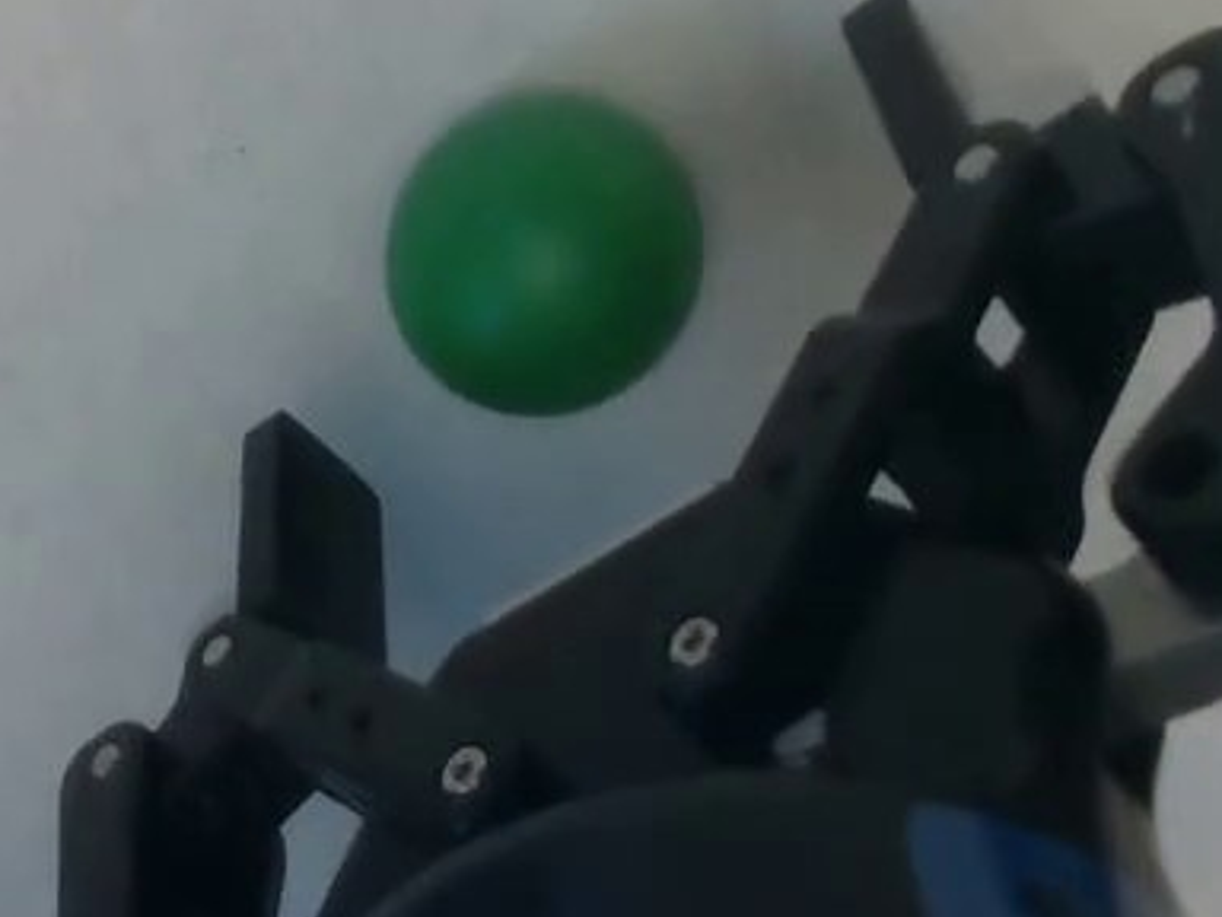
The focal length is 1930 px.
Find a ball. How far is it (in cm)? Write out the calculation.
Location: (545, 253)
Edge pixels: (544, 90), (544, 415)
Span in pixels = 415 − 90 = 325 px
Physical span ≈ 4.4 cm
Depth = focal length × physical span / span in pixels = 1930 × 4.4 / 325 = 26.1 cm
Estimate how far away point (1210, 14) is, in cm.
27.0
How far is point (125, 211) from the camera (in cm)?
29.0
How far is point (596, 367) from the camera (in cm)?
25.9
